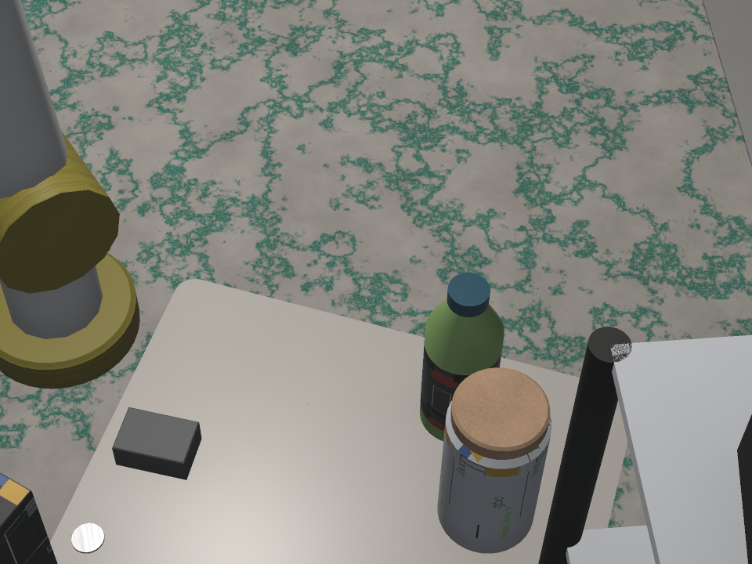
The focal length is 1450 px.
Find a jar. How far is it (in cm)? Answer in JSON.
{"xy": [493, 459], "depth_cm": 96.9}
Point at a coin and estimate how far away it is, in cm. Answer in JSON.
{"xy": [88, 538], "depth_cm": 107.4}
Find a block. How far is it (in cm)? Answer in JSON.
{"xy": [157, 443], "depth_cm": 109.7}
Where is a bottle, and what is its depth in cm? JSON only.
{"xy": [457, 346], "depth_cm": 103.6}
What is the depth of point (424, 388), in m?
1.104
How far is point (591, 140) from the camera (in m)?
1.333
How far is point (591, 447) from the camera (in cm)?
76.4
